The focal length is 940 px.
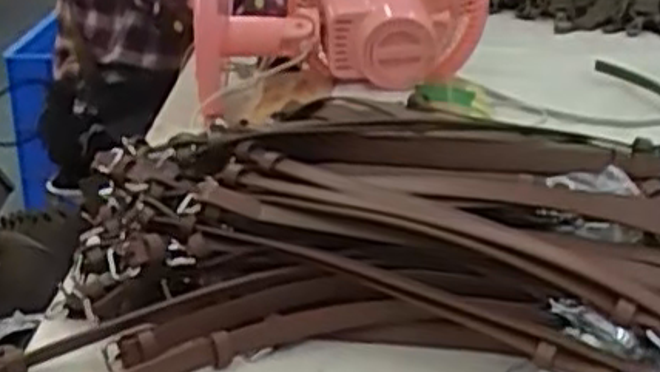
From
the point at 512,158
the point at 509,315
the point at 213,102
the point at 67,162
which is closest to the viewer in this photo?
the point at 509,315

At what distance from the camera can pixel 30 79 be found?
1.736 m

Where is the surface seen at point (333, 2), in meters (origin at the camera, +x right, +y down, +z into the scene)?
(0.004, -0.171, 0.871)

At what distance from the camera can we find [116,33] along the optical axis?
4.155ft

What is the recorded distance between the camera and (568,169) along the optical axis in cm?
61.4

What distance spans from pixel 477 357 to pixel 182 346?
7.02 inches

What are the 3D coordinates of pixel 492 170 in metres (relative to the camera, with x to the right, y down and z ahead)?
(0.106, -0.010, 0.613)

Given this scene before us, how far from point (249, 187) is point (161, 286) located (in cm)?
8.1

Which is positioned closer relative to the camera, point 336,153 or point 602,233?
point 602,233

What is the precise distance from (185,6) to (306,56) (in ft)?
1.026

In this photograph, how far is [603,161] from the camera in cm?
60.6

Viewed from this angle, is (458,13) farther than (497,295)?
Yes

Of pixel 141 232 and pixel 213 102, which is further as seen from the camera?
pixel 213 102

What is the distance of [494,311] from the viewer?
543 mm

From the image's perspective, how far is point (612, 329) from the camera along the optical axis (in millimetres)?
519

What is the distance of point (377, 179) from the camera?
0.590 meters

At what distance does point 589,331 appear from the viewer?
1.732ft

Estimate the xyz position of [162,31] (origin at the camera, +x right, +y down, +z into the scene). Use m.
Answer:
(-0.220, -0.203, 1.234)

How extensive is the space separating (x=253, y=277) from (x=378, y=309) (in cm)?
7.8

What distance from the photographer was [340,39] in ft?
2.842

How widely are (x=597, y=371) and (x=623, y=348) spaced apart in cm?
2.0

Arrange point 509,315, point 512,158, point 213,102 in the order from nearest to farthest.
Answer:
1. point 509,315
2. point 512,158
3. point 213,102

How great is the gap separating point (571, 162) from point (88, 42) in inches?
34.35
